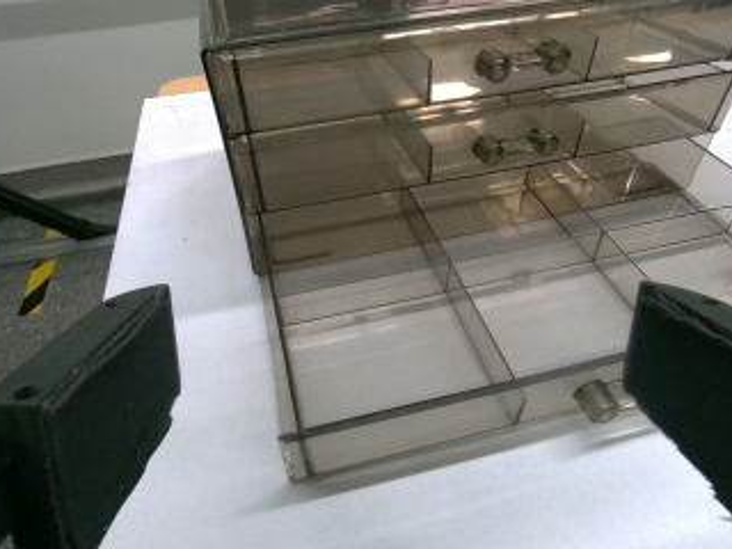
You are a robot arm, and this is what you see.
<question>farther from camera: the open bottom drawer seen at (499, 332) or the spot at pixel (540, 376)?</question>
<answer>the open bottom drawer seen at (499, 332)</answer>
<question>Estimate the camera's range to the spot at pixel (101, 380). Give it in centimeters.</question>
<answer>I'd estimate 6.5 cm.</answer>
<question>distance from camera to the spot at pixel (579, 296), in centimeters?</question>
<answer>Estimated at 22.1 cm.</answer>
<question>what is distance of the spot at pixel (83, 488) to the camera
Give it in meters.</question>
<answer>Around 0.062 m.</answer>
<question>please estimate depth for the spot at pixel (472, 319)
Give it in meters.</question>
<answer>Roughly 0.205 m from the viewpoint.</answer>
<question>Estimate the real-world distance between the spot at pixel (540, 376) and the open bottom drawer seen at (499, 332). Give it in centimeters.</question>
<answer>4.8 cm</answer>
